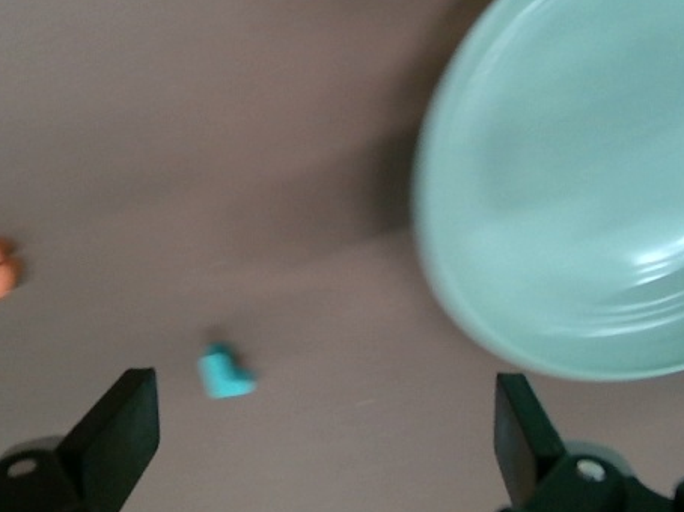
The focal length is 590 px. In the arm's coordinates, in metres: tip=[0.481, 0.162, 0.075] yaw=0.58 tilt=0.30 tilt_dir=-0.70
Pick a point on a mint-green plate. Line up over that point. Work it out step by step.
Mint-green plate: at (591, 216)
Going straight down, the gripper lands at: (323, 242)
Gap right in the picture ≈ 0.110 m
Gap up in the picture ≈ 0.008 m
Picture right, in the arm's axes = (cos(yaw), sin(yaw)) = (cos(0.58), sin(0.58)) = (0.836, 0.548)
Picture up, in the arm's axes = (-sin(yaw), cos(yaw)) = (-0.548, 0.836)
Move = gap right · picture right + gap up · picture up = 0.110 · (0.836, 0.548) + 0.008 · (-0.548, 0.836) = (0.088, 0.067) m
New position = tip + move = (0.481, 0.162) + (0.088, 0.067) = (0.569, 0.229) m
Distance to move = √(0.088² + 0.067²) = 0.111 m
Already lined up (within 0.02 m)? 0.111 ≥ 0.02, so no
